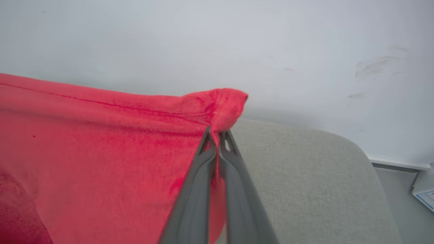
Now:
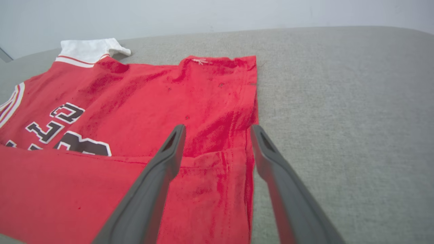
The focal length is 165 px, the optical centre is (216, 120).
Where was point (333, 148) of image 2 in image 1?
out of view
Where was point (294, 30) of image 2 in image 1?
[247, 131]
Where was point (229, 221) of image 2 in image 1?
out of view
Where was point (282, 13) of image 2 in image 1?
[249, 87]
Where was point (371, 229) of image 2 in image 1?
out of view
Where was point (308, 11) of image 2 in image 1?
[271, 90]
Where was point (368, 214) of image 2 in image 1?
out of view
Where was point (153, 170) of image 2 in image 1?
on the gripper
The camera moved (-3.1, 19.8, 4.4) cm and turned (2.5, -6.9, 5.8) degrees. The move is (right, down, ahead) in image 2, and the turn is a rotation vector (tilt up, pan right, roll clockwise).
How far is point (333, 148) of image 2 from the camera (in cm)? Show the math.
Match in image 1: out of view, so can't triangulate
Estimated depth ~ 14.3 cm
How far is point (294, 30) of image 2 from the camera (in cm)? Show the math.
Match in image 1: (247, 131)
Lens distortion: small
Corrected for the turn = (247, 131) rotated by (-2.5, 6.9, -5.8) degrees = (270, 134)
Parallax in y = 134 - 30 = 104 px
Pixels from centre = 134 - 120 = 14 px
Depth = (focal length * move down - pixels from centre * move ahead) / parallax = (165 * 19.8 - 14 * 4.4) / 104 = (3267 - 61.6) / 104 = 3205.4 / 104 = 30.8 cm
